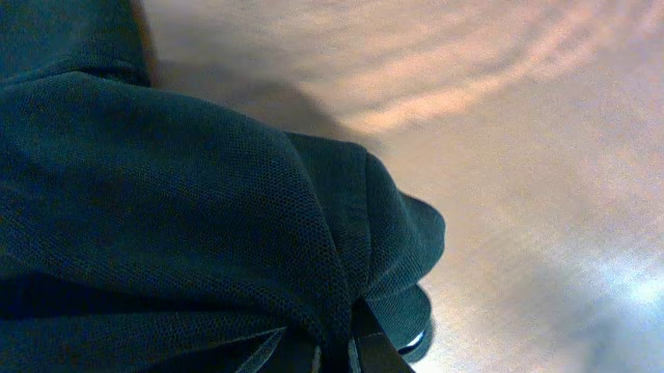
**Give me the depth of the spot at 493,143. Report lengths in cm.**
About 22.3 centimetres.

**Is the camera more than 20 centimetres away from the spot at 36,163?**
No

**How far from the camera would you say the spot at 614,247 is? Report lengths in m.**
Looks like 0.241 metres.

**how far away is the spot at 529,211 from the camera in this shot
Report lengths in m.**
About 0.225 metres from the camera.

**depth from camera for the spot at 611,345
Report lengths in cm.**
23.2 centimetres from the camera.

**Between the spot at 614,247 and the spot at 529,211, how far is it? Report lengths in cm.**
About 7.8 centimetres.

